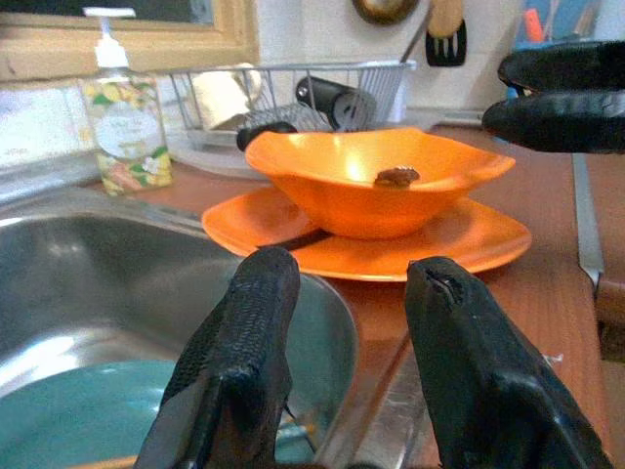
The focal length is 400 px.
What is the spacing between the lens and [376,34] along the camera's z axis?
81.2 centimetres

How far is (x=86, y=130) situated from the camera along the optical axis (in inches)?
19.99

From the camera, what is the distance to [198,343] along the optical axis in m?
0.067

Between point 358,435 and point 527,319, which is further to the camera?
point 527,319

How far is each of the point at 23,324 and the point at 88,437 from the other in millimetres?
171

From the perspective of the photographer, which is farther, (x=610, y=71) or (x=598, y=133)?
(x=610, y=71)

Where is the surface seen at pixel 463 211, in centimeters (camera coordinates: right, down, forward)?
(12.5, -1.9, 33.1)

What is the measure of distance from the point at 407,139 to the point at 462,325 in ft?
1.096

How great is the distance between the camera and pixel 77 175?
467mm

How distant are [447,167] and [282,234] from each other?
0.510 ft

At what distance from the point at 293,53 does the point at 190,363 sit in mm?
910

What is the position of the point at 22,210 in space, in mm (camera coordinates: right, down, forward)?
(-289, -23, 386)

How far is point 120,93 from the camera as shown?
404 mm

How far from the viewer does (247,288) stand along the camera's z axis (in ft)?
0.253

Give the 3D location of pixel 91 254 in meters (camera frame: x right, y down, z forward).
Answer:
(-0.222, 0.021, 0.389)

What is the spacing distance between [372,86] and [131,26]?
1.259 ft

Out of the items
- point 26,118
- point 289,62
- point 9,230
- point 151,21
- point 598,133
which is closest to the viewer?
point 598,133

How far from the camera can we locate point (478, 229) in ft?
0.987

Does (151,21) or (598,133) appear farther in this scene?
(151,21)

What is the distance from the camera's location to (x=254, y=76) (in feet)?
1.807

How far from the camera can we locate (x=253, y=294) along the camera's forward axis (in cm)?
7.5

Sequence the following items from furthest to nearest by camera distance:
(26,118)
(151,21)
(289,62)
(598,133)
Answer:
(289,62)
(151,21)
(26,118)
(598,133)

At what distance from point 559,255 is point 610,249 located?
4.5cm
